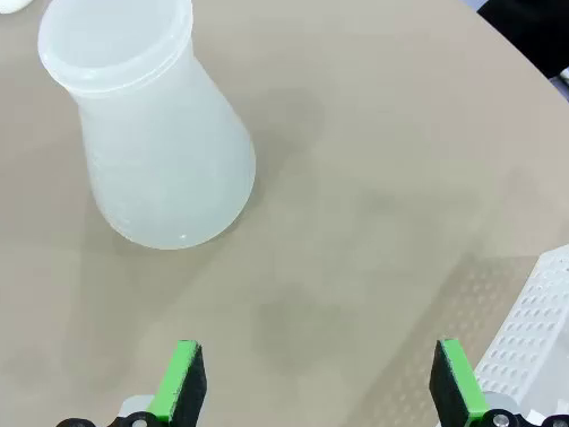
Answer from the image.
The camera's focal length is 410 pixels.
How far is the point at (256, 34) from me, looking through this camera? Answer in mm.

about 291 mm

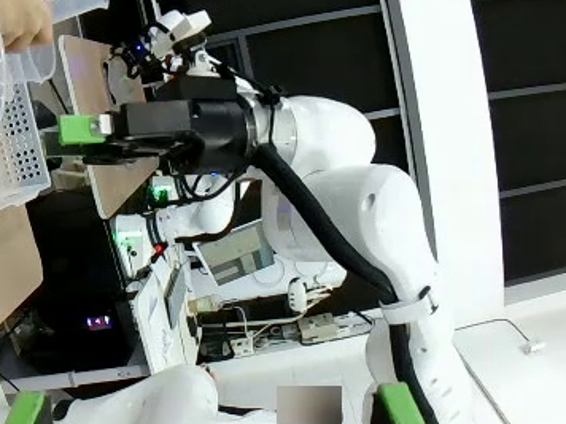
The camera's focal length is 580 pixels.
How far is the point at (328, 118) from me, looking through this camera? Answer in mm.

about 595 mm

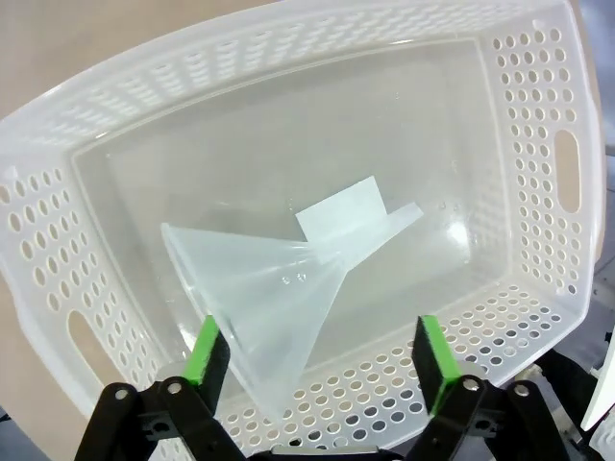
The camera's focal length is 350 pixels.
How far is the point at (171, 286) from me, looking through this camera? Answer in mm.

about 187 mm

